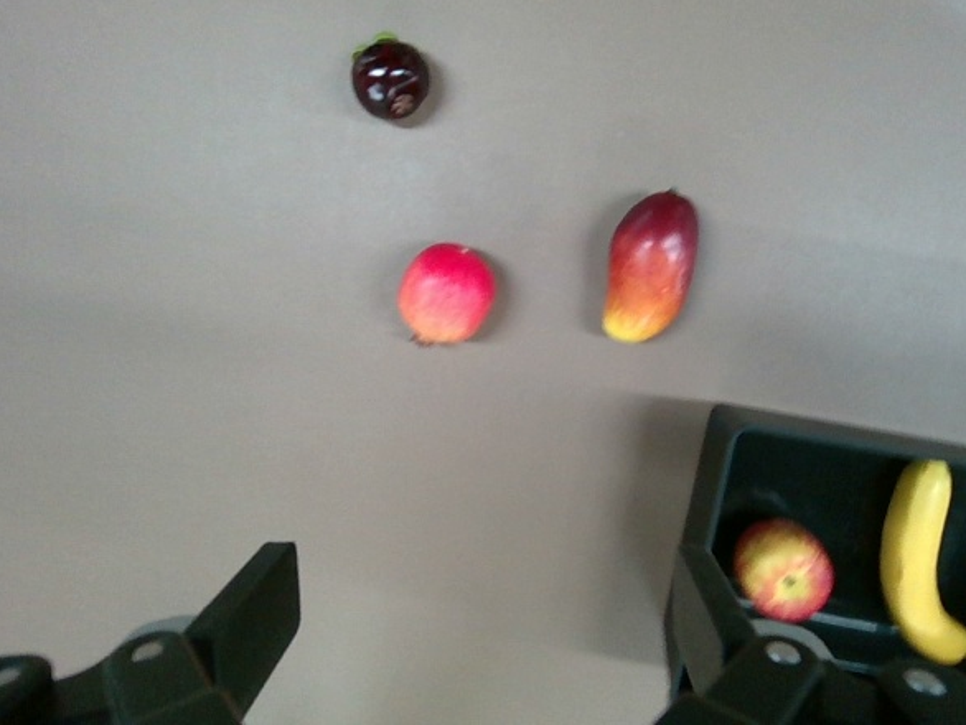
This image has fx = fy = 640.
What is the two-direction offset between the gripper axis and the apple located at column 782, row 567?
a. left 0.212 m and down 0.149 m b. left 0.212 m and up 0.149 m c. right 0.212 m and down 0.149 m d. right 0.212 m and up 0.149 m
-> c.
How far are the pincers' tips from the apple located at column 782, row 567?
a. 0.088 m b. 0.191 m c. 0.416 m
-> c.
